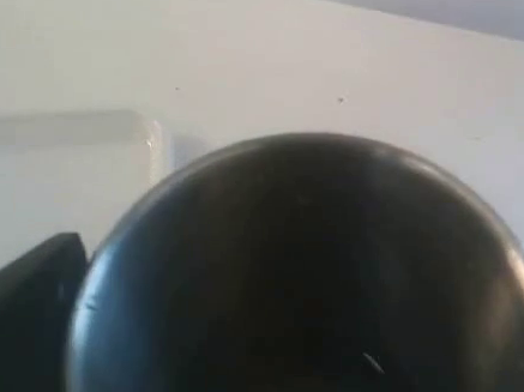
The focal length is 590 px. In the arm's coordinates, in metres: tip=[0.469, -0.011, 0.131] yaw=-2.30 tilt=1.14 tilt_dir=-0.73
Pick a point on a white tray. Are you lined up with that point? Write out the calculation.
White tray: at (41, 133)
Spot straight below the gripper: below the image
Error right in the image ≈ -0.137 m
Error up in the image ≈ 0.163 m
Image right, in the arm's axes = (cos(yaw), sin(yaw)) = (cos(-2.30), sin(-2.30)) = (-0.666, -0.746)
Image up, in the arm's axes = (-sin(yaw), cos(yaw)) = (0.746, -0.666)
Move = error right × image right + error up × image up = -0.137 × (-0.666, -0.746) + 0.163 × (0.746, -0.666) = (0.213, -0.006) m
Target = tip + move = (0.469, -0.011) + (0.213, -0.006) = (0.682, -0.017) m
Distance to move = √(0.213² + (-0.006)²) = 0.213 m
Lined up (within 0.02 m)? 0.213 ≥ 0.02, so no
